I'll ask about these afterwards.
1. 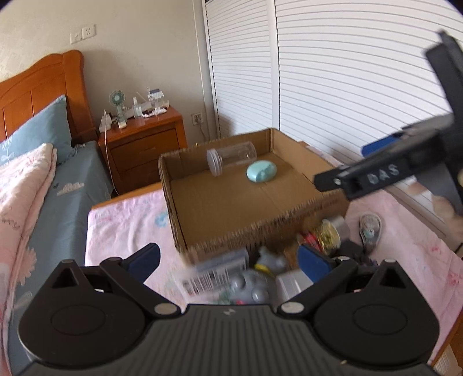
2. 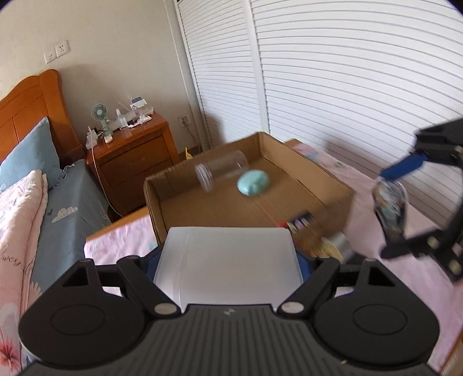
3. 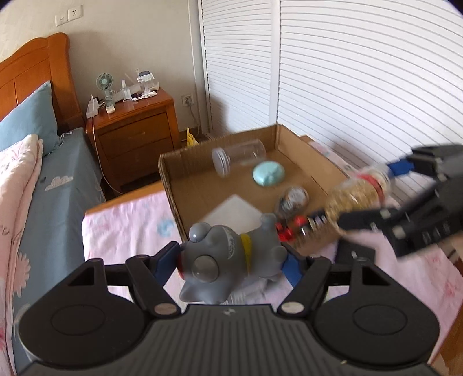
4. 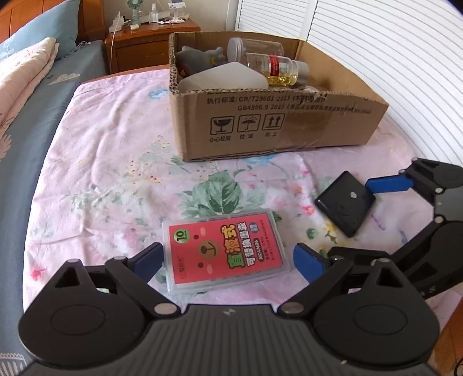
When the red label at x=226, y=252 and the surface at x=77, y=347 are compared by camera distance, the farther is the red label at x=226, y=252.
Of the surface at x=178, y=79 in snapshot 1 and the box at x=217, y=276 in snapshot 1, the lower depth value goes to the box at x=217, y=276 in snapshot 1.
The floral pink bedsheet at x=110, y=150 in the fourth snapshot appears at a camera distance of 203 mm.
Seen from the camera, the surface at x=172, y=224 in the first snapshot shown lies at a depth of 238 mm.
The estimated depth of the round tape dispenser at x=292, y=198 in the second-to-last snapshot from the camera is 325 mm.
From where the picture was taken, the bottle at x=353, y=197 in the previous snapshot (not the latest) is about 162 mm away.
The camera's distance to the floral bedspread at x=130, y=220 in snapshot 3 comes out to 346 mm.
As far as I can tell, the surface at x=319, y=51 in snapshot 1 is 501 mm from the camera.
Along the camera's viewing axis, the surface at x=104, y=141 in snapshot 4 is 210 mm out.
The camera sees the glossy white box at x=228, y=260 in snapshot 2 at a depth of 115 mm.
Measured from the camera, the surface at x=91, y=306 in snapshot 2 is 52 mm away.
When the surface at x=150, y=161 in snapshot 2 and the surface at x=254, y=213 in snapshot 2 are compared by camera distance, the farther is the surface at x=150, y=161 in snapshot 2.
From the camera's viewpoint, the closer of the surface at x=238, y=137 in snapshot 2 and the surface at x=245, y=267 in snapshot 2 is the surface at x=245, y=267 in snapshot 2.
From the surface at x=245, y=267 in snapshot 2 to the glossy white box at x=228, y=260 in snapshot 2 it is 10 mm.
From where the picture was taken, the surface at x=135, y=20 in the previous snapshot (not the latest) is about 867 mm away.
